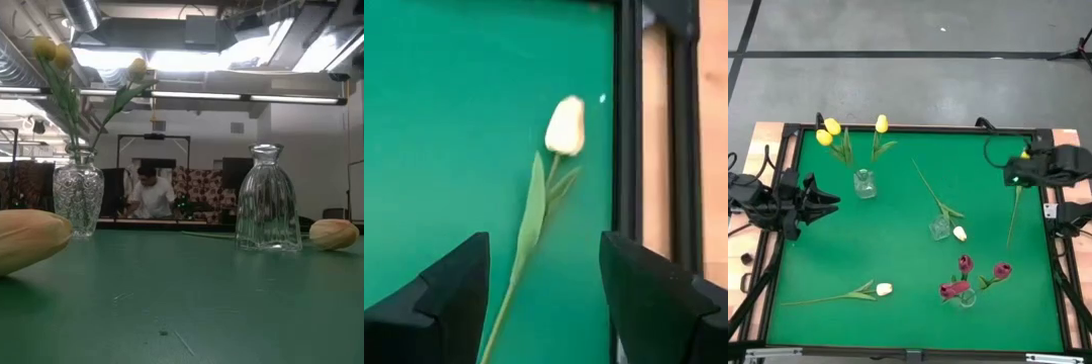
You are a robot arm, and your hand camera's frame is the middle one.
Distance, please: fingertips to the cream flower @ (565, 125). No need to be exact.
20 cm

